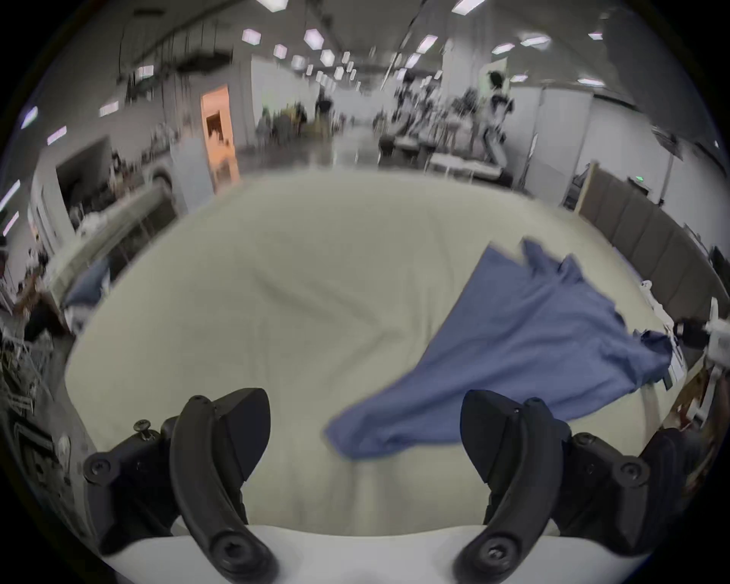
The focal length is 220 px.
Q1. The point at column 276, row 138 vs the point at column 321, row 306: is the first one farther from the camera? Return a boolean.
A1. true

Q2. The point at column 295, row 400 vs the point at column 315, row 186: is the first one farther from the camera? Return a boolean.
A2. false

Q3. The point at column 283, row 206 vs the point at column 436, row 229: is the first one farther from the camera? Return a boolean.
A3. true

Q4. Compute the depth of the point at column 461, row 216 in camera coordinates.
A4. Roughly 0.578 m from the viewpoint.

